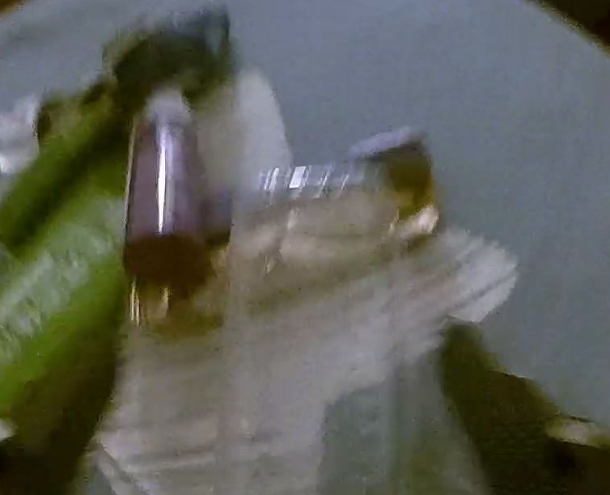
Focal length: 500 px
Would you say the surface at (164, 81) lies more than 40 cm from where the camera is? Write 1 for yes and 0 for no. 0
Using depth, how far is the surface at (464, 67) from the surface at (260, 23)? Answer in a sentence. That's roughly 11.4 cm.
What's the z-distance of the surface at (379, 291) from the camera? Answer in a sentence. It's about 16.5 cm away.
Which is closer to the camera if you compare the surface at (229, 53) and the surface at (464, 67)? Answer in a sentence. I'd say the surface at (464, 67).
